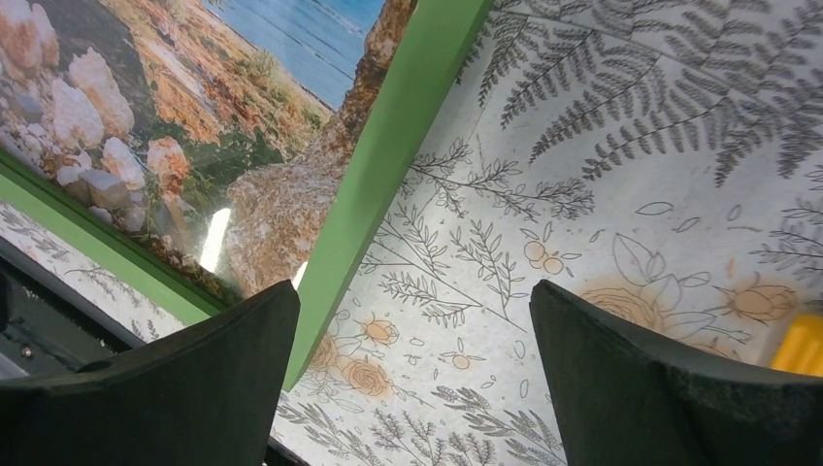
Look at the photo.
The distance from the camera to the green strip near 446,19 is 144 millimetres.
In the photo, the green strip near 446,19 is found to the right of the gripper.
